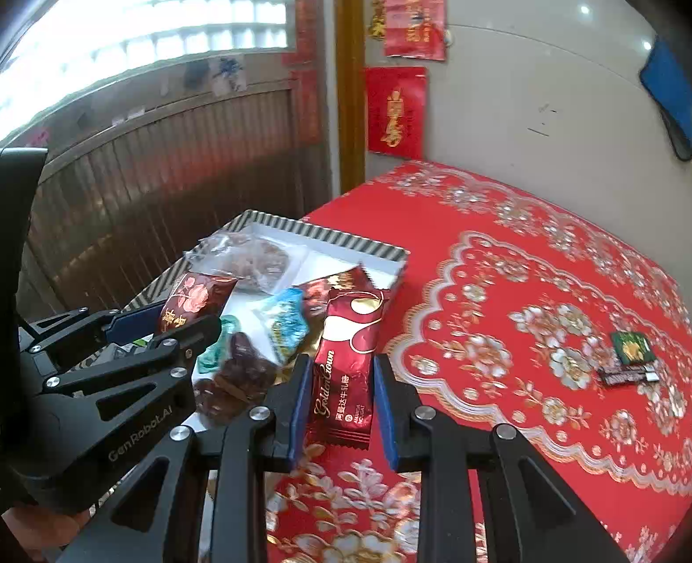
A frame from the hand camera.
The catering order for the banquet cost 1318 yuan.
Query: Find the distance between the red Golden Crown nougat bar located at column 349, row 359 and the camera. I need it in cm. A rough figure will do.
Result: 12
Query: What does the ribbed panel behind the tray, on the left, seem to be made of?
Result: It seems to be made of metal.
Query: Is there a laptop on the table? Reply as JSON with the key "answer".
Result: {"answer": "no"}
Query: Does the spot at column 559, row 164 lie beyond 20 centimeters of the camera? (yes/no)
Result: Yes
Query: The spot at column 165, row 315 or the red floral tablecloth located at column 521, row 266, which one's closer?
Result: spot at column 165, row 315
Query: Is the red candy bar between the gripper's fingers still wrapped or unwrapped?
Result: still wrapped
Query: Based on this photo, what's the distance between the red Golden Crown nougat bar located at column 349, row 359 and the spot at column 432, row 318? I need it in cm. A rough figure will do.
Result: 16
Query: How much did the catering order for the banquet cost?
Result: The catering order cost 1318 yuan.
